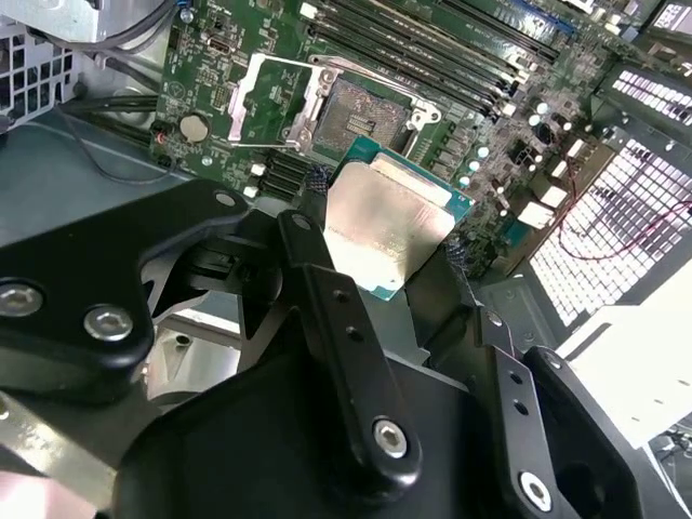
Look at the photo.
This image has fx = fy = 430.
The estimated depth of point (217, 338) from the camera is 23.8 cm.
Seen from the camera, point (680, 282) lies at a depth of 21.6 cm.
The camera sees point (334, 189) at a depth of 13.9 cm.
